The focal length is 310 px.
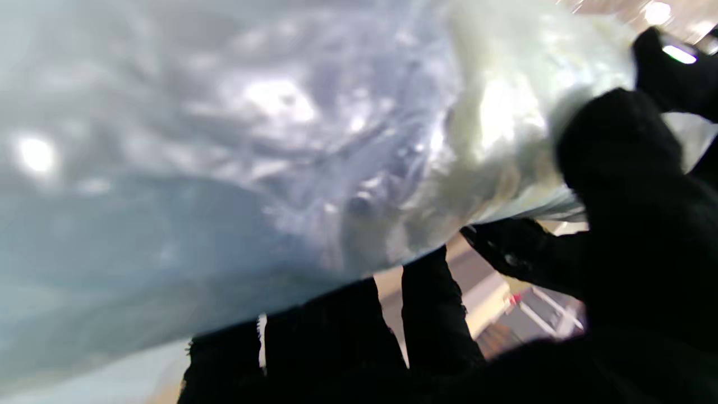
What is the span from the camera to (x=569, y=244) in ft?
0.355

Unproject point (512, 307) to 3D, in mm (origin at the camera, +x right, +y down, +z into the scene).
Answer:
(351, 241, 698)

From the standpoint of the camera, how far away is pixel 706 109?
99mm

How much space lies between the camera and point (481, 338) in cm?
56.2

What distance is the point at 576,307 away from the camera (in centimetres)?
84.6

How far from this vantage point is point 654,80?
9.8 cm

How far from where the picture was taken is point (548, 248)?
0.112m

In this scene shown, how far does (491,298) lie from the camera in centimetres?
68.4

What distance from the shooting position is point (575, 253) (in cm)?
10.7

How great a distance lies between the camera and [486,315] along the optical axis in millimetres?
626
